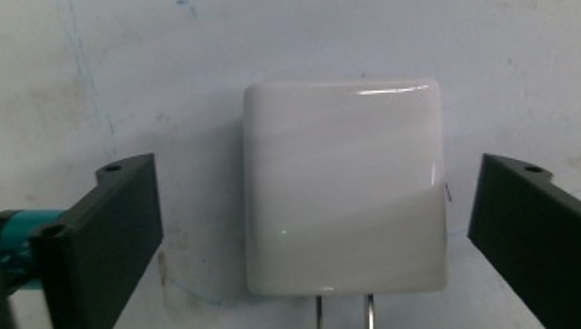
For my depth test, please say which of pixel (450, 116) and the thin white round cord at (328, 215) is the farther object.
not in this picture
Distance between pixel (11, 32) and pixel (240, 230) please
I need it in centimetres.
9
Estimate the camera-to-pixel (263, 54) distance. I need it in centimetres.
12
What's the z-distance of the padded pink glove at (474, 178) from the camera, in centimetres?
no padded pink glove in view
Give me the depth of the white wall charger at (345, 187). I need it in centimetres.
9
